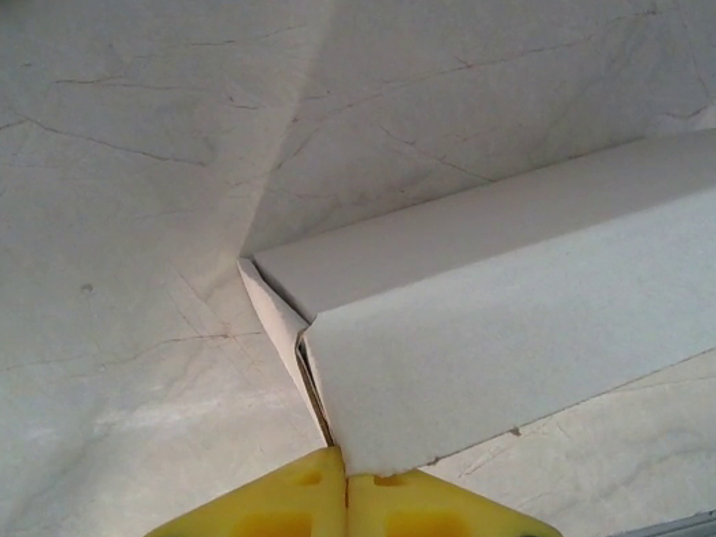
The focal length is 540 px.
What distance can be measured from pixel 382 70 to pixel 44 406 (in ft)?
0.601

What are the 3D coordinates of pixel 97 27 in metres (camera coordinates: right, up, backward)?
(-0.088, 0.081, -0.178)

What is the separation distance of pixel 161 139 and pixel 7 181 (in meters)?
0.053

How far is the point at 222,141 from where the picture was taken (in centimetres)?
19.8

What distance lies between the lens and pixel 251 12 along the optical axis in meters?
0.192

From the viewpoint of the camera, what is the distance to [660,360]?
0.328ft

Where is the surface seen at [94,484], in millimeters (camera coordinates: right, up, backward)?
(-105, -87, -208)

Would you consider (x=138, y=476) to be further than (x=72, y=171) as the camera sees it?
Yes

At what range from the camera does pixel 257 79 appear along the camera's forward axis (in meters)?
0.198

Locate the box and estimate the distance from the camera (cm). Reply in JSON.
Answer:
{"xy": [528, 319], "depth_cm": 9.6}

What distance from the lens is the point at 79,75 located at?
0.588 ft

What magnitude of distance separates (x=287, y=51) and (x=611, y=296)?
15.0cm

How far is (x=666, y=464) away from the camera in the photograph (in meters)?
0.309

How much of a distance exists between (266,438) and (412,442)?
0.517 feet

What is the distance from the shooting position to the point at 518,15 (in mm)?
225

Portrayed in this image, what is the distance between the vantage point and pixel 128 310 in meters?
0.199

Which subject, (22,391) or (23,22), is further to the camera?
(22,391)
